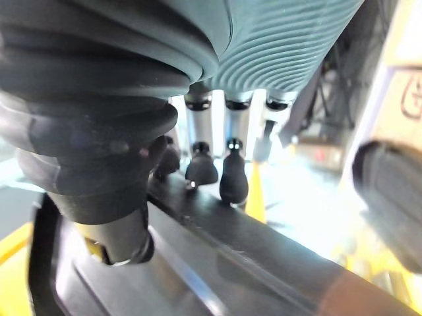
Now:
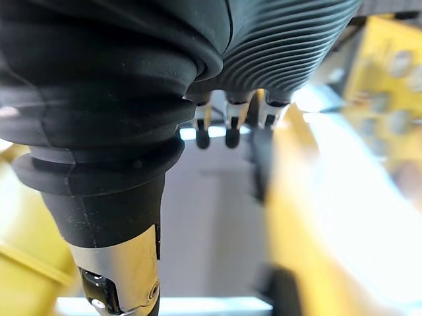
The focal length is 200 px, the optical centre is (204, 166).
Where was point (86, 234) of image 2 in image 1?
on the gripper
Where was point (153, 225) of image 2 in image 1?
on the gripper
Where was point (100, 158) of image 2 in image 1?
on the gripper
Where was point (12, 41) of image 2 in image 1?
on the gripper
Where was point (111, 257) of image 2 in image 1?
on the gripper
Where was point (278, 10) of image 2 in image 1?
on the gripper
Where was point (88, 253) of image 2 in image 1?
on the gripper
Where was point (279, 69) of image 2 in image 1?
on the gripper
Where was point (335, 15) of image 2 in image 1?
on the gripper
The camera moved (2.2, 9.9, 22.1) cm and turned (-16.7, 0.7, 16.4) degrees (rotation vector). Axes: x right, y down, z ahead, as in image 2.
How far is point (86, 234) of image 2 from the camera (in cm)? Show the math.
In image 1: it moves with the camera, so can't triangulate
Depth ≈ 6.6 cm
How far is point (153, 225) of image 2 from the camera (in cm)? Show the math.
In image 1: it moves with the camera, so can't triangulate
Depth ≈ 7.9 cm
